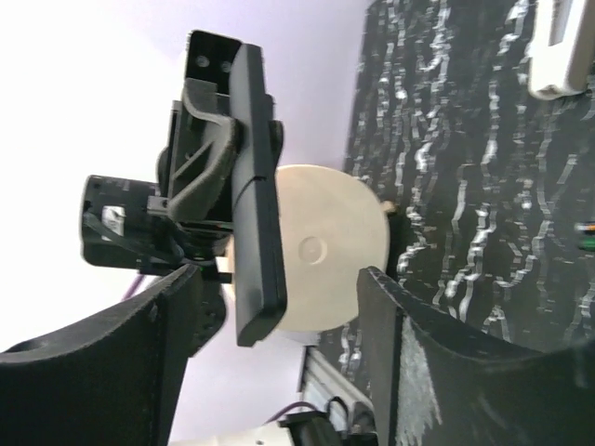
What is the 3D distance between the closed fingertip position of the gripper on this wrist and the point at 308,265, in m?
0.393

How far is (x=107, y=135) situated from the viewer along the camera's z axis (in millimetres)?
687

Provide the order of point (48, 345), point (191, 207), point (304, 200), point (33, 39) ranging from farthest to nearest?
point (33, 39), point (304, 200), point (191, 207), point (48, 345)

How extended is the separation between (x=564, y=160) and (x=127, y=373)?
40.2cm

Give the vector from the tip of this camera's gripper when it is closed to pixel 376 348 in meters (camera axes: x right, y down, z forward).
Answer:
(0.029, 0.015, -0.039)

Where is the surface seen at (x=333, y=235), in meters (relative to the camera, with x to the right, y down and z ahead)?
(0.049, 0.017, 0.548)

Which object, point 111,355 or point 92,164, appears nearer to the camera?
point 111,355

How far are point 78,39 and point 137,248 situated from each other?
529 mm

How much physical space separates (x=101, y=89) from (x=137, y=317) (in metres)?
0.704

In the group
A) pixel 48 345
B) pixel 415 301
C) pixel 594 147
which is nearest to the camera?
pixel 48 345

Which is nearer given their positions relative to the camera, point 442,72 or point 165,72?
point 442,72

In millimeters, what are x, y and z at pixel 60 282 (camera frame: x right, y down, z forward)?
(-399, 100, 674)

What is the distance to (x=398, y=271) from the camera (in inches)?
22.65

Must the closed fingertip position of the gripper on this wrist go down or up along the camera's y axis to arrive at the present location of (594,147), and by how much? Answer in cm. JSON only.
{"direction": "up", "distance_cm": 8.3}

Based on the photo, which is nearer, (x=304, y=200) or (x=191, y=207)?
(x=191, y=207)

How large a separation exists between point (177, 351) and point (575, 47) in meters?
0.400

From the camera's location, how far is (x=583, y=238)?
0.333 m

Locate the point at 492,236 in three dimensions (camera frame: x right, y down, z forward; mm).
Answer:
(207, 14, 426)

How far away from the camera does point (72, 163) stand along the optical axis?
2.205 ft

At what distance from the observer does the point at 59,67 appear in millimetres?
659

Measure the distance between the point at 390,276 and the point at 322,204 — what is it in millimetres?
155

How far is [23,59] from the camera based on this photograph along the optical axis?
64.3 cm

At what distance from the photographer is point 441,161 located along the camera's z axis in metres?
0.526

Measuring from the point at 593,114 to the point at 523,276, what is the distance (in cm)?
15.4

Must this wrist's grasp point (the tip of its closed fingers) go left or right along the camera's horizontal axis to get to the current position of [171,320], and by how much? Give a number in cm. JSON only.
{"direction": "left", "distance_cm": 2.7}

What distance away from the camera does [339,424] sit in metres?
0.622

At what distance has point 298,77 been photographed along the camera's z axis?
0.793 m
